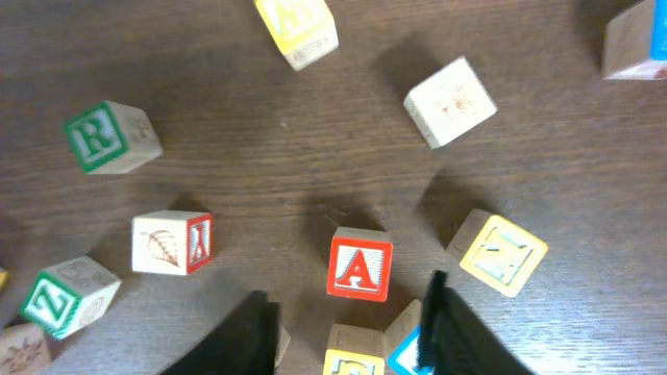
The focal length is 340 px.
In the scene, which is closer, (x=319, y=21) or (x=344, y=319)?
(x=319, y=21)

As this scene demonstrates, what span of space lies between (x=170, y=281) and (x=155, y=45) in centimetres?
15.1

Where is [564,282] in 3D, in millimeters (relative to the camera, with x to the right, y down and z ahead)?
(134, 55, 192)

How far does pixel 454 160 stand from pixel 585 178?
0.239ft

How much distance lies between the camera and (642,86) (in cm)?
18.6

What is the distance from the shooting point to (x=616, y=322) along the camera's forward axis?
0.190 m

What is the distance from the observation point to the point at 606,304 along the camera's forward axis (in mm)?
190

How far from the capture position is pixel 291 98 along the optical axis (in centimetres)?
20.5

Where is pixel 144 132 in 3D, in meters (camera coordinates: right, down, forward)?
(-0.110, -0.032, 0.198)

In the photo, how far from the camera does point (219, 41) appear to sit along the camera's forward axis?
0.683 feet

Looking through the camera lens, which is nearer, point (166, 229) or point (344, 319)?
point (166, 229)

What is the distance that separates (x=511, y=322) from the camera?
19.6cm

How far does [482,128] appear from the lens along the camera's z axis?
0.195m

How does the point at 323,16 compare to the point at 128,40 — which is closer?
the point at 323,16

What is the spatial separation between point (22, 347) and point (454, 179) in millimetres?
288

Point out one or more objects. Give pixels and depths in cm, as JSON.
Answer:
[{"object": "leaf-picture cube", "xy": [171, 243], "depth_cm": 18.2}, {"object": "yellow cube", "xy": [503, 253], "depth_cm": 16.4}]

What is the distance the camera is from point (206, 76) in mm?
210

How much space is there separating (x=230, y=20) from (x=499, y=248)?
20.0cm
